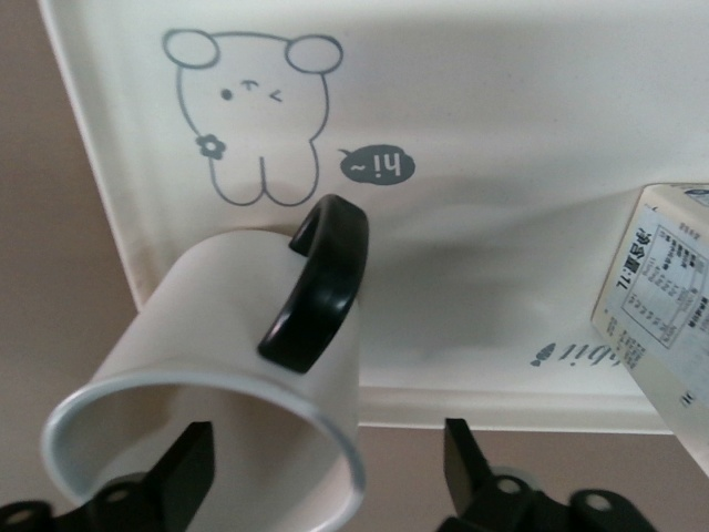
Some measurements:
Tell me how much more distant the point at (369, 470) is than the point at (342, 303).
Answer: Approximately 168 millimeters
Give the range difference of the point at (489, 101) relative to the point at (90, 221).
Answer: Approximately -32 millimeters
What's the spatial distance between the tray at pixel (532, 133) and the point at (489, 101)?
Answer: Approximately 21 millimeters
